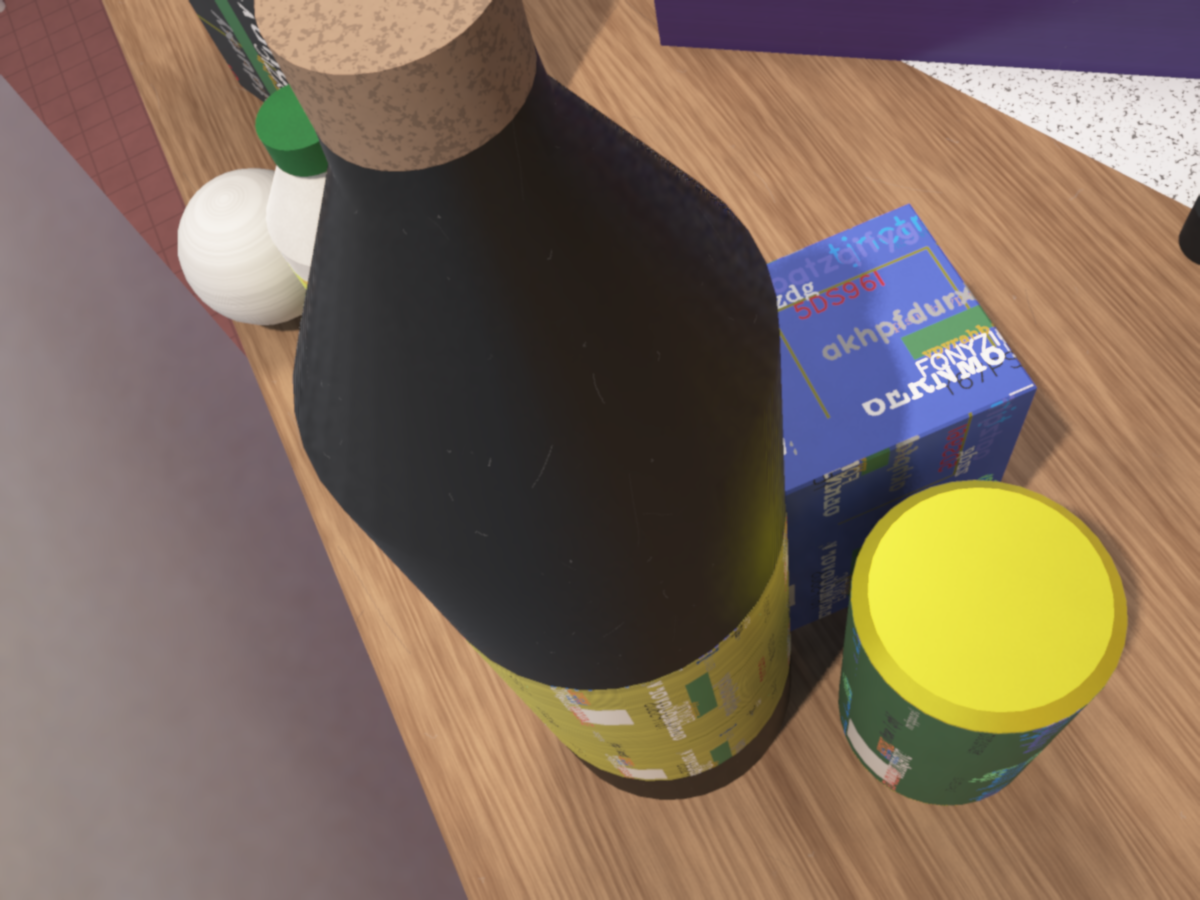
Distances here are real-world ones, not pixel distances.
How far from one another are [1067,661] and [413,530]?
0.170 m

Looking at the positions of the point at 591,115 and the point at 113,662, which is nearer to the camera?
the point at 591,115

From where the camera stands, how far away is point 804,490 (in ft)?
0.963

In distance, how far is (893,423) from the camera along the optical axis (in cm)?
29.5

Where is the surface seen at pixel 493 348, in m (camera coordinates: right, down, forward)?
(-0.015, -0.014, 0.153)

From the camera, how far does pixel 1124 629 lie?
268mm

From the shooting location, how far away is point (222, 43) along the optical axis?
0.537 meters

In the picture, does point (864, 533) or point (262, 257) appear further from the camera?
point (262, 257)

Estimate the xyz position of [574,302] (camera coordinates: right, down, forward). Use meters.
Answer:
(-0.004, -0.020, 0.152)

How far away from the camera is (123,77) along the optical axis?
1711 mm

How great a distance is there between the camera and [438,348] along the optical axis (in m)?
0.153

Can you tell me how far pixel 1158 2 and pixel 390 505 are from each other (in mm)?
423

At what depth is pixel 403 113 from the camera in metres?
0.125

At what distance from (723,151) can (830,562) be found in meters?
0.230

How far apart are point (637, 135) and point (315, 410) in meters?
0.368

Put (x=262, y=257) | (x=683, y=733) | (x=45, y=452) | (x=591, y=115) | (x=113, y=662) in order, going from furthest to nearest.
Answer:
(x=45, y=452) → (x=113, y=662) → (x=262, y=257) → (x=683, y=733) → (x=591, y=115)

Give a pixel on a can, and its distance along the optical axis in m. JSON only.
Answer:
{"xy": [974, 638], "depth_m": 0.269}

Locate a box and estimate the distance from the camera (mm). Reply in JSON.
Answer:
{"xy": [881, 393], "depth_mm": 299}

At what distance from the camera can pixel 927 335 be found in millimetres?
305
